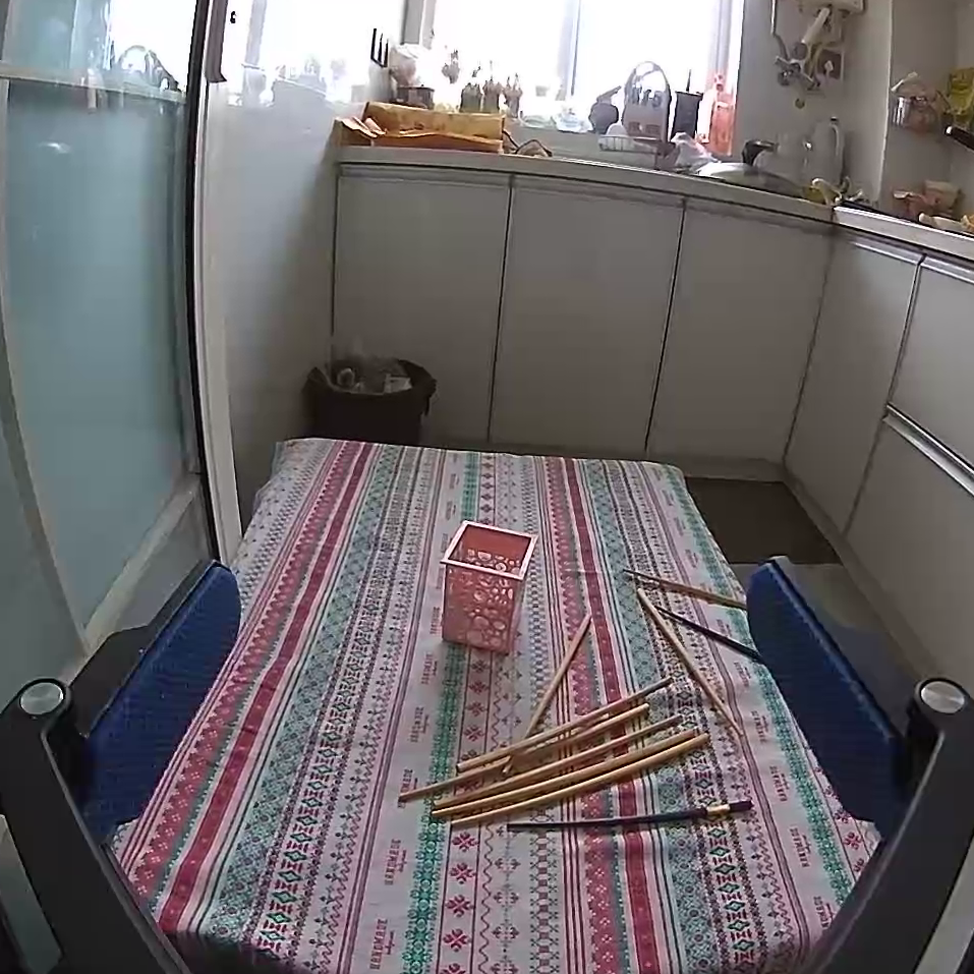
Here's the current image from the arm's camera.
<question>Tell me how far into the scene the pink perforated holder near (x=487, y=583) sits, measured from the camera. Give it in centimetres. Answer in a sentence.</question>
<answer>Seen from the camera, the pink perforated holder near (x=487, y=583) lies at a depth of 55.1 centimetres.</answer>
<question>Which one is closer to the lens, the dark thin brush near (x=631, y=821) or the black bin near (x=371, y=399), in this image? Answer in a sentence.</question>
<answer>The dark thin brush near (x=631, y=821) and the black bin near (x=371, y=399) differ in depth, and the closer of them is the dark thin brush.</answer>
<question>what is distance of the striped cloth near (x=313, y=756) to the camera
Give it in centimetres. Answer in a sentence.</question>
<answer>Seen from the camera, the striped cloth near (x=313, y=756) lies at a depth of 42.9 centimetres.</answer>
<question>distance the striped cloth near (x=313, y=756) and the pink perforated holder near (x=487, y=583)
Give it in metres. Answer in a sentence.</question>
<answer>The real-world distance between the striped cloth near (x=313, y=756) and the pink perforated holder near (x=487, y=583) is approximately 0.219 metres.</answer>
